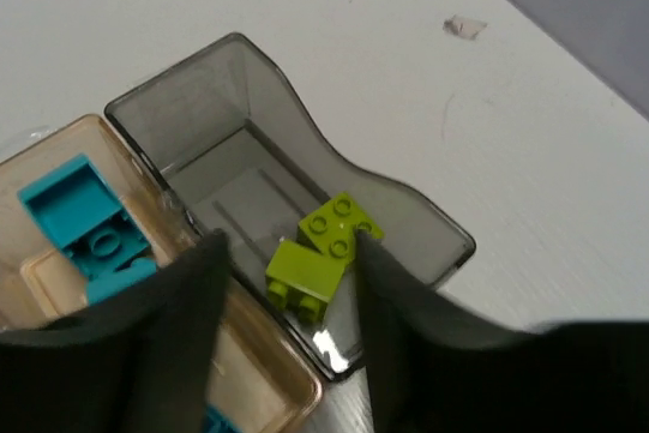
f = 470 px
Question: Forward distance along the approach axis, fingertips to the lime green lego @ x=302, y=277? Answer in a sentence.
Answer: The approach depth from the fingertips to the lime green lego @ x=302, y=277 is about 0.8 inches.

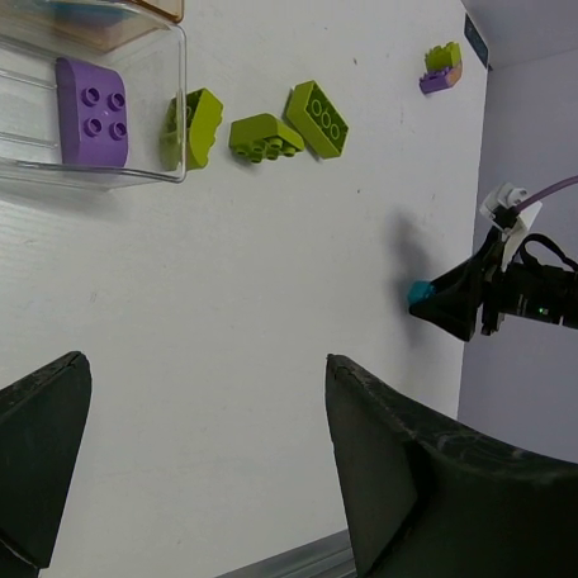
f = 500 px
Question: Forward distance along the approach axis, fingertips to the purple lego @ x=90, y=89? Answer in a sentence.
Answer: The approach depth from the fingertips to the purple lego @ x=90, y=89 is about 7.0 inches.

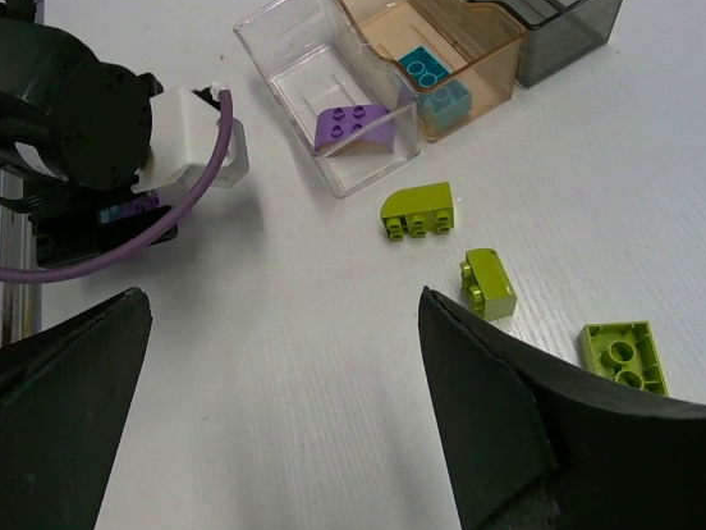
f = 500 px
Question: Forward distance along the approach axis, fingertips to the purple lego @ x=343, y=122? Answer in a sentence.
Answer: The approach depth from the fingertips to the purple lego @ x=343, y=122 is about 9.3 inches.

